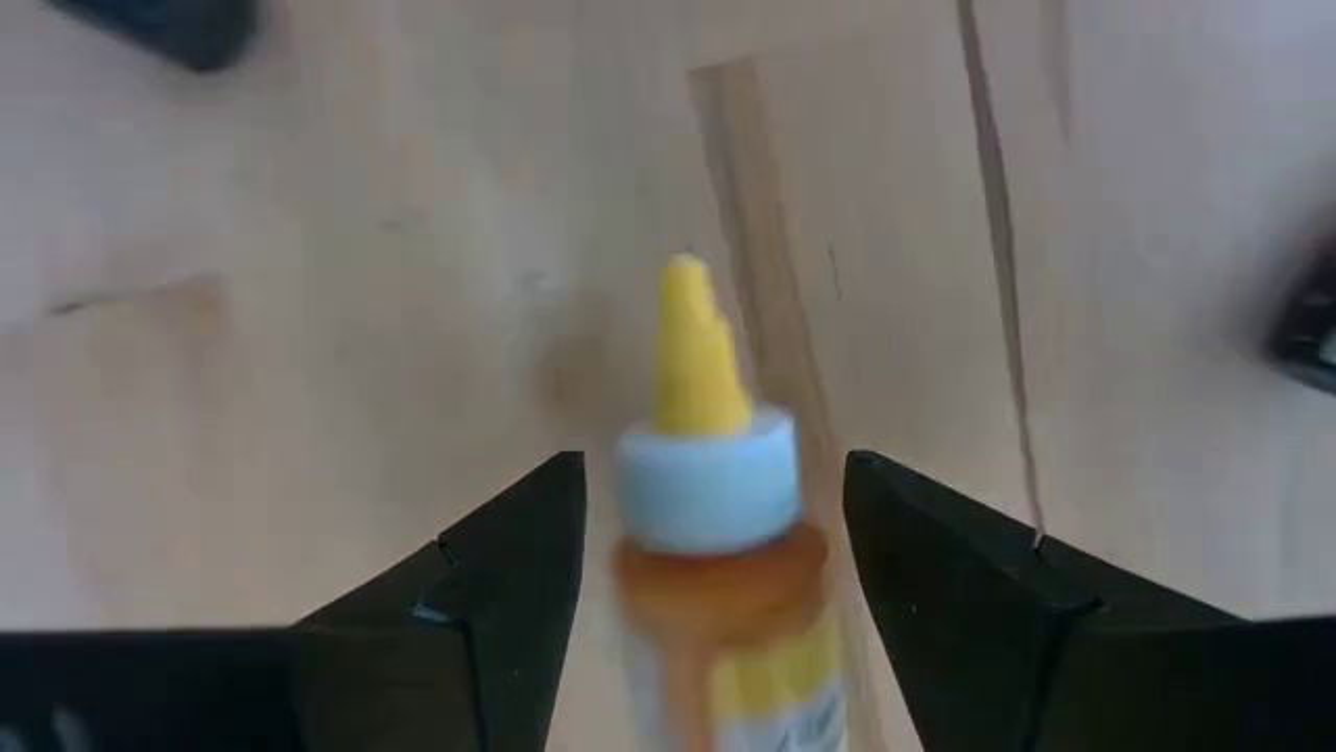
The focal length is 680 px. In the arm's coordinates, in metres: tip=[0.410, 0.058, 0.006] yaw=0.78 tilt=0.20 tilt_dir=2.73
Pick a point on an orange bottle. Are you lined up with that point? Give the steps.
Orange bottle: at (721, 565)
Where the gripper would land: (732, 490)
Offset right in the picture ≈ -0.001 m
Offset up in the picture ≈ -0.011 m
Picture right, in the arm's axes = (cos(yaw), sin(yaw)) = (cos(0.78), sin(0.78)) = (0.711, 0.703)
Picture up, in the arm's axes = (-sin(yaw), cos(yaw)) = (-0.703, 0.711)
Move = offset right · picture right + offset up · picture up = -0.001 · (0.711, 0.703) + (-0.011) · (-0.703, 0.711) = (0.007, -0.009) m
Target = tip + move = (0.410, 0.058) + (0.007, -0.009) = (0.417, 0.049) m
Length of the move = √(0.007² + (-0.009)²) = 0.011 m
Lined up (within 0.02 m)? 0.011 < 0.02, so yes
